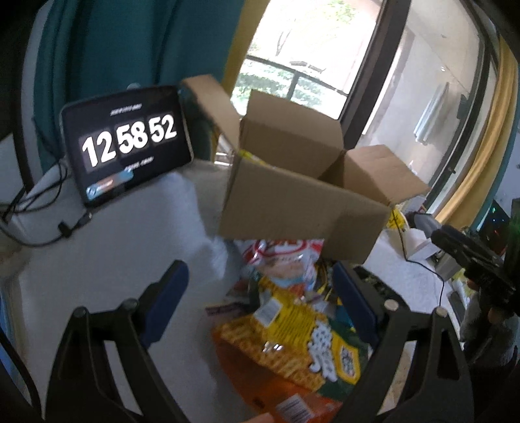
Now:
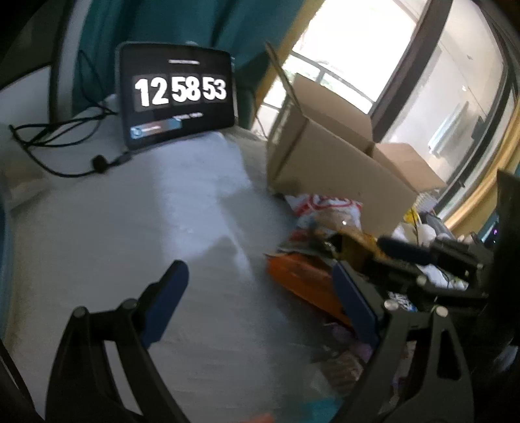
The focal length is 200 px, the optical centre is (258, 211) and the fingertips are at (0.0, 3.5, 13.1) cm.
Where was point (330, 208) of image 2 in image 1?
[277, 256]
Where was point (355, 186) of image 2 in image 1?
[311, 218]
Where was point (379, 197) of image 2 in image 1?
[343, 223]
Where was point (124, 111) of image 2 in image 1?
[76, 175]
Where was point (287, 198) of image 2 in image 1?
[235, 243]
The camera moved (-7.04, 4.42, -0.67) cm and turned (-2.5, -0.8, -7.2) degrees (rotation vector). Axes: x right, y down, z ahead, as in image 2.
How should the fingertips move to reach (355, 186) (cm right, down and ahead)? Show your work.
Match in image 1: (311, 218)
Lens distortion: too large to triangulate
Depth by eye ≈ 27.3 cm
Right of the camera ≈ 14.6 cm
Down from the camera ≈ -3.7 cm
Offset = (right, down, depth) - fingertips = (14.6, -3.7, 27.3) - (0.0, 3.5, 13.1) = (14.6, -7.2, 14.2) cm
Between the fingers? no
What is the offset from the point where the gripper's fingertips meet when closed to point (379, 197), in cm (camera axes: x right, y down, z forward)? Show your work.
Match in image 1: (343, 223)
Lens distortion: too large to triangulate
Depth by eye ≈ 29.3 cm
Right of the camera ≈ 20.5 cm
Down from the camera ≈ -2.3 cm
Offset = (right, down, depth) - fingertips = (20.5, -2.3, 29.3) - (0.0, 3.5, 13.1) = (20.5, -5.8, 16.2) cm
Between the fingers? no
